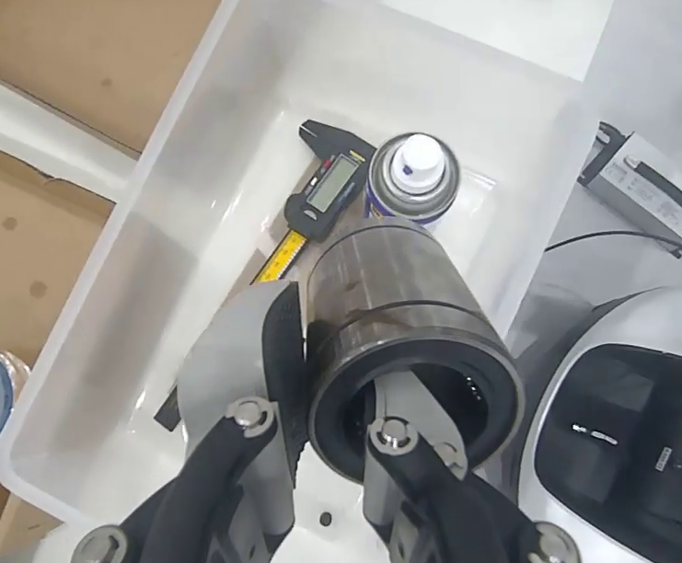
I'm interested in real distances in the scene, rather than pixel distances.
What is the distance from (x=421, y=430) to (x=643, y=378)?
2.692 feet

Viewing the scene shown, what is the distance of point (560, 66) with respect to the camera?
326 millimetres

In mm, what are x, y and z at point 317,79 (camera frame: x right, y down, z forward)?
(-16, -141, 317)

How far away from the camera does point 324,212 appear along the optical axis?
29.4 cm

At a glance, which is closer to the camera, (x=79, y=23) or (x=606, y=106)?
(x=79, y=23)

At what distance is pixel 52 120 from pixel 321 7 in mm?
236

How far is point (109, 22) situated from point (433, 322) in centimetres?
38.3

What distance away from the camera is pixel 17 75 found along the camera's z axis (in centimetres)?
34.4

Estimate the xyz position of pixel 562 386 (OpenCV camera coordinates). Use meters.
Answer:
(0.376, 0.178, 0.742)

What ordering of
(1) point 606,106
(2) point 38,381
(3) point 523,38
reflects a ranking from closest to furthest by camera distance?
(2) point 38,381, (3) point 523,38, (1) point 606,106

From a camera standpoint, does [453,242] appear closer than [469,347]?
No

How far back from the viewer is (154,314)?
0.284 metres

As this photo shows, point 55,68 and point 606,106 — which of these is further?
point 606,106

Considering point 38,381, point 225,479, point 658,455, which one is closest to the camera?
point 225,479

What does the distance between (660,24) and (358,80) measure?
1225 mm

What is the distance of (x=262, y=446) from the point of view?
0.087 meters

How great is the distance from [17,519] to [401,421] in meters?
0.257

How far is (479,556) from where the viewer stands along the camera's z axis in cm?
6.6

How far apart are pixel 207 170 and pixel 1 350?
8.10 inches

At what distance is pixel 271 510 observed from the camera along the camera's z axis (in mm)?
93

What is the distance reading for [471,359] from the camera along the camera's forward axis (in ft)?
0.351

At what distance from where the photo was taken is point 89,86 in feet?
1.111

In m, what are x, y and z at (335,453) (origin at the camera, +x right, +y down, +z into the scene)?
(-0.001, 0.047, 0.116)
